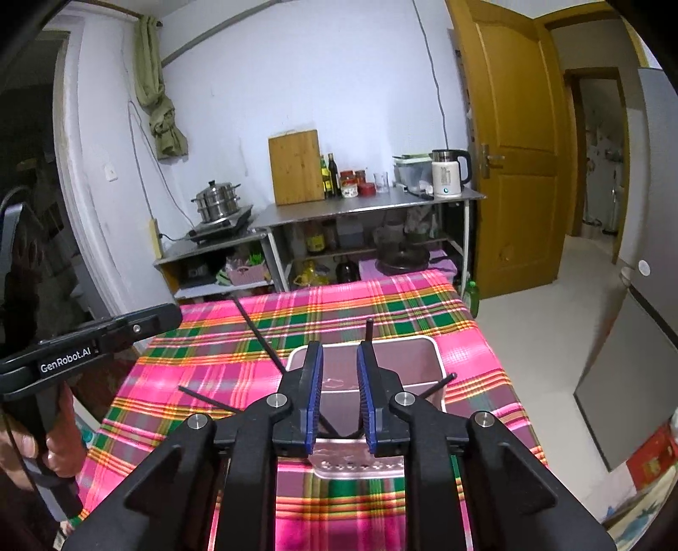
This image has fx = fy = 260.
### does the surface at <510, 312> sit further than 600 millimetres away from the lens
yes

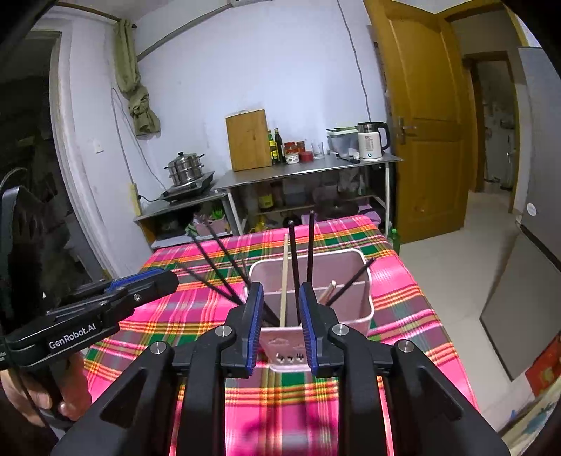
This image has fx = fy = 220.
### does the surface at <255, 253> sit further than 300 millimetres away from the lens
yes

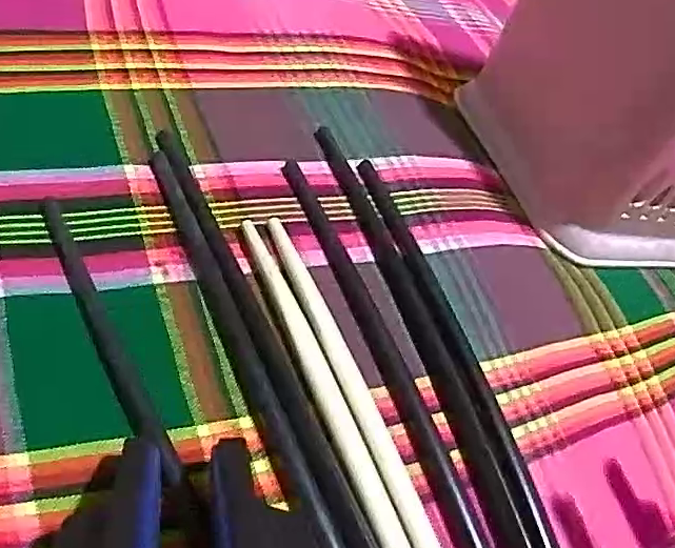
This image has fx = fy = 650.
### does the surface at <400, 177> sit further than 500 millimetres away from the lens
no

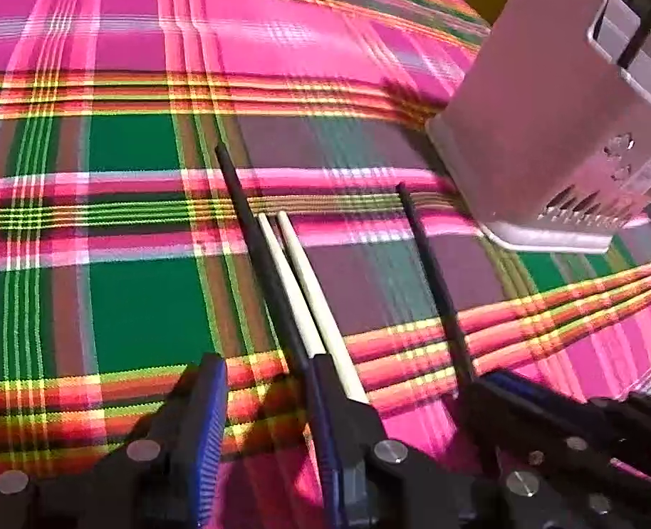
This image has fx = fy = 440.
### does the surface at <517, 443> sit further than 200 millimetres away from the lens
no

